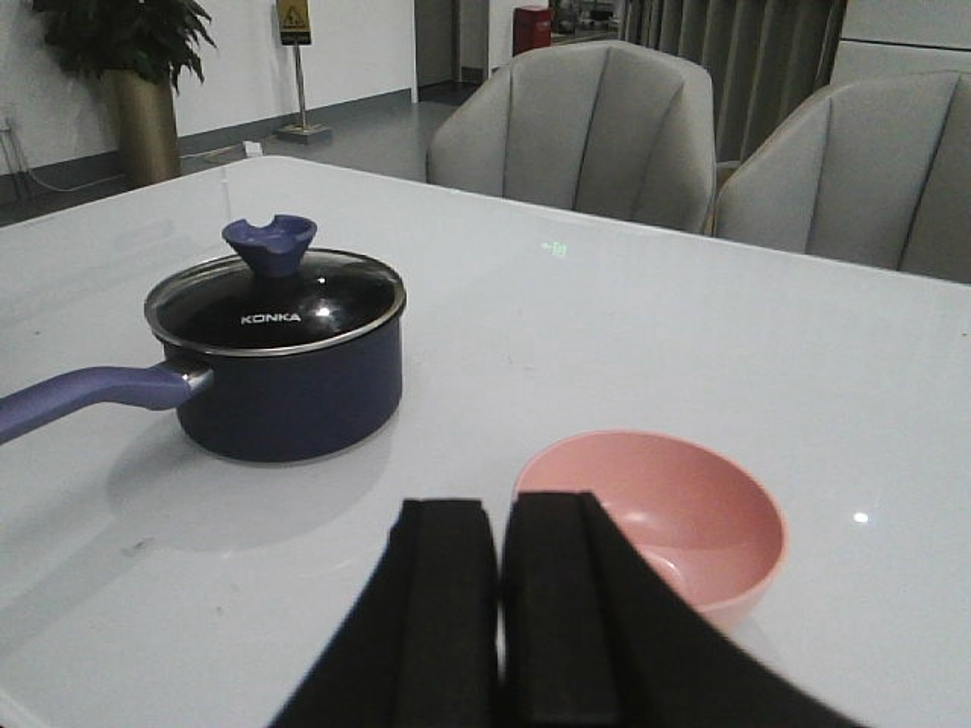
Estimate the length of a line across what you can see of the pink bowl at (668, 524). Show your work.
Real size ≈ 13.0 cm
Edges: (566, 438), (773, 574)
Size in pixels = sqrt((773 - 566)^2 + (574 - 438)^2) = 248 px
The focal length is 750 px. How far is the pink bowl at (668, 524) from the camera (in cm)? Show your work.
Distance from the camera = focal length * real size / size in pixels = 750 * 13.0 / 248 = 39.3 cm
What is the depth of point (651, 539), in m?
0.425
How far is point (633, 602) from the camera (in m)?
0.084
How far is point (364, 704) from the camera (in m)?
0.070
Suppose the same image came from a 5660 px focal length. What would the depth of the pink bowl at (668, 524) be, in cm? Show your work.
Distance from the camera = focal length * real size / size in pixels = 5660 * 13.0 / 248 = 296.7 cm
